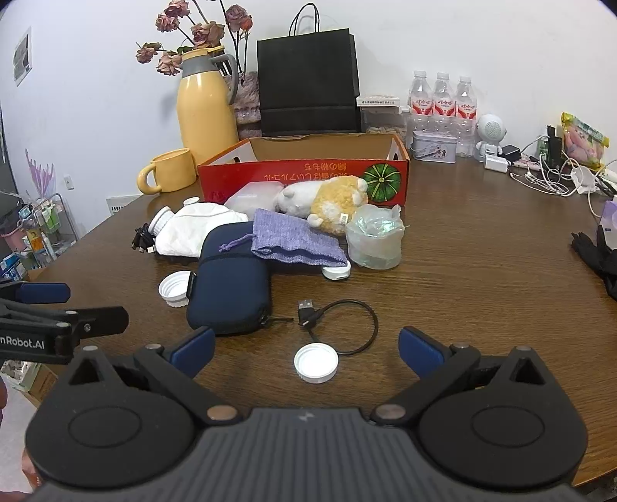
Operator: Calling sorted(objects, key=lambda o: o.y) on pixel coordinates with y pointing down, which is first, the smaller white cap located at <316, 361> or the plush toy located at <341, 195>?
(1) the plush toy (2) the smaller white cap
Robot: (1)
Operator: Which wording, farther from or closer to, turns 'the plush toy is ___ the lens than the smaller white cap located at <316, 361>' into an incorrect statement?
(1) closer to (2) farther from
Robot: (1)
Operator: If you index the photo as a matrix with rows counted from the top, does the smaller white cap located at <316, 361> sit in an earlier row than the plush toy?
(1) no (2) yes
Robot: (1)
